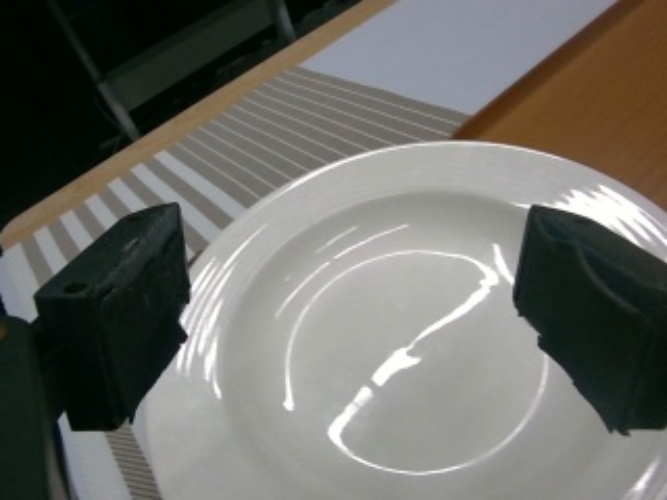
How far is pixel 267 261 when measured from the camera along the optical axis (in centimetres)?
22.3

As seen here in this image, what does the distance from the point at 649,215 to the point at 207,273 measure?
0.188m

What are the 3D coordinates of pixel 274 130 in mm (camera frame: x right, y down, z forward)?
(-49, -98, 369)

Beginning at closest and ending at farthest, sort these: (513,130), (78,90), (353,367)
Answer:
1. (353,367)
2. (513,130)
3. (78,90)

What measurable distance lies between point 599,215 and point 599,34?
0.723 ft

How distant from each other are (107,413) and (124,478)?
0.146 meters

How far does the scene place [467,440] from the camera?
162 millimetres

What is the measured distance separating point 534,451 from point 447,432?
2.9 cm

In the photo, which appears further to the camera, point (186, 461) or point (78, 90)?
point (78, 90)

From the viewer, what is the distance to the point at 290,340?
0.211 meters

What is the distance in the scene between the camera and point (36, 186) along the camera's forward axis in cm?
156.8

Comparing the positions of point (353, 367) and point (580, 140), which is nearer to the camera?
point (353, 367)

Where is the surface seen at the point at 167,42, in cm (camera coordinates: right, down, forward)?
(-61.6, -77.0, 165.7)

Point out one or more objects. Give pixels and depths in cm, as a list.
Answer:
- plate [424, 344]: 19.4 cm

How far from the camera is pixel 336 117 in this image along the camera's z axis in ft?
1.169

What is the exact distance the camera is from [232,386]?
189mm

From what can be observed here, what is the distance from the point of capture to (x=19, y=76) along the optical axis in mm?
1400

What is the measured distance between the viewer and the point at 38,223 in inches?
15.45
